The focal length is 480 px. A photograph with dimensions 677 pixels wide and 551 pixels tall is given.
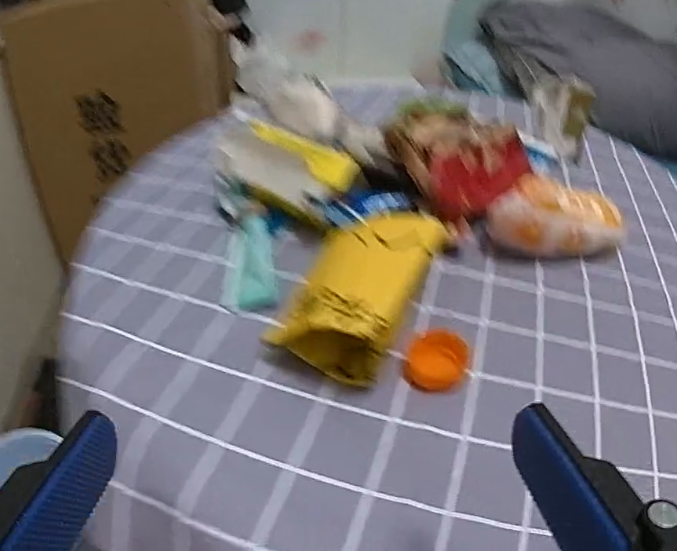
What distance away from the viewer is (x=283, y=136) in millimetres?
326

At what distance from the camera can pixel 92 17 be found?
2.561 ft

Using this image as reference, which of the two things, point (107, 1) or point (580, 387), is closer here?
point (580, 387)

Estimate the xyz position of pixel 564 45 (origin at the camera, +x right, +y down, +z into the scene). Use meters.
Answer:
(0.691, -0.689, 1.228)

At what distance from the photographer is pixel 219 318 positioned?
0.886 ft

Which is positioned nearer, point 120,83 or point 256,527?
point 256,527

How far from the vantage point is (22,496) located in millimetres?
68

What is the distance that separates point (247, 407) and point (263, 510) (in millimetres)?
56

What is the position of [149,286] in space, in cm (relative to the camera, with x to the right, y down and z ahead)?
(-11.9, 0.7, 28.9)

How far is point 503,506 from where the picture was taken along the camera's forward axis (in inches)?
7.21

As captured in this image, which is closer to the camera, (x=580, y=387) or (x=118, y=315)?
(x=580, y=387)

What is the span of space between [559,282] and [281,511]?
0.245 metres

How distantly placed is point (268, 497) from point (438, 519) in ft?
0.232

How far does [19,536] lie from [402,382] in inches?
7.87

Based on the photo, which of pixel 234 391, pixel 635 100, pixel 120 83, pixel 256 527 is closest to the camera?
pixel 256 527

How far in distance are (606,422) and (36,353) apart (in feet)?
4.190

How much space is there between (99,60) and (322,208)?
81.7 cm

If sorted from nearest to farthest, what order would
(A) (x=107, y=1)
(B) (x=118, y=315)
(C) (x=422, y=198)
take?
(B) (x=118, y=315), (C) (x=422, y=198), (A) (x=107, y=1)

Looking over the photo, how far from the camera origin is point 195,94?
3.128ft

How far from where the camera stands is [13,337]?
972mm

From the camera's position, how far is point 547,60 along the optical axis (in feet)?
3.983

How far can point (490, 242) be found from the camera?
13.99 inches

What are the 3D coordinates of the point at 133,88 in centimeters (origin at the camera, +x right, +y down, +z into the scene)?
(-42.5, -39.5, 89.5)
